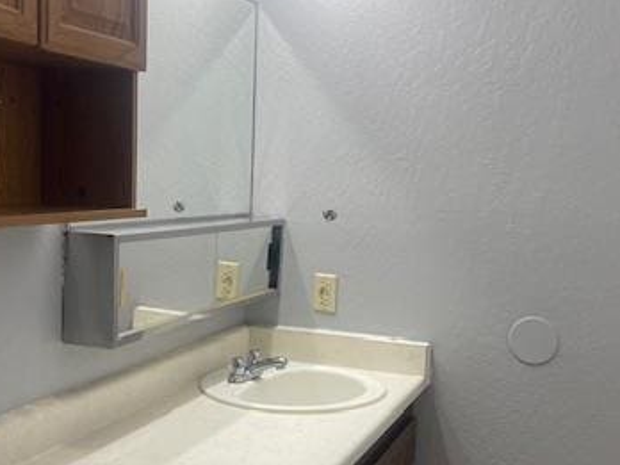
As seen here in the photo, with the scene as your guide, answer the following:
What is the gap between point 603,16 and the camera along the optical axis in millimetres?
2178

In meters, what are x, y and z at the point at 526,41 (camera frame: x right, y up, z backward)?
(0.58, 0.51, -2.25)

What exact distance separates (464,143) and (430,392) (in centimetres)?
73

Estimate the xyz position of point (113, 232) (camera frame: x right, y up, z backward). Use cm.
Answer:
(-43, 0, -178)

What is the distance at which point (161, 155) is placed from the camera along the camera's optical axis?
2077 millimetres

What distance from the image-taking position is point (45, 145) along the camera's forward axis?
1.60m

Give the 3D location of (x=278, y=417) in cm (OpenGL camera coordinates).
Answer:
(-8, -45, -195)

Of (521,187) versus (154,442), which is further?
(521,187)

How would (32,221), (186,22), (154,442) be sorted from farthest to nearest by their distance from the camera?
(186,22) > (154,442) > (32,221)

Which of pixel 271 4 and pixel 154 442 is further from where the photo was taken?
pixel 271 4

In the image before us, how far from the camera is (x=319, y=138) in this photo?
2.46m

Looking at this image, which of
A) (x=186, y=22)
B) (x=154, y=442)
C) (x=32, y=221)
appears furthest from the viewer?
(x=186, y=22)

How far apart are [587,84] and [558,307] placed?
0.60 meters

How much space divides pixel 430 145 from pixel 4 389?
1.34 m

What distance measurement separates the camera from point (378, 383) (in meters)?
2.26

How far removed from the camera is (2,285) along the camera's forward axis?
61.6 inches

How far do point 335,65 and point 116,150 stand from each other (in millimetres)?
1039

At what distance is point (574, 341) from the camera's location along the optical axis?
2.25m

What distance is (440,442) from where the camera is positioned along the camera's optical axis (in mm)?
2389

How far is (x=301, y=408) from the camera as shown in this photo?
1.95 m

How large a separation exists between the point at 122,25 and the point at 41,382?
2.45 ft

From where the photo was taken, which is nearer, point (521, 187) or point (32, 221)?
point (32, 221)

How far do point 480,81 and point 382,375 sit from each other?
88cm
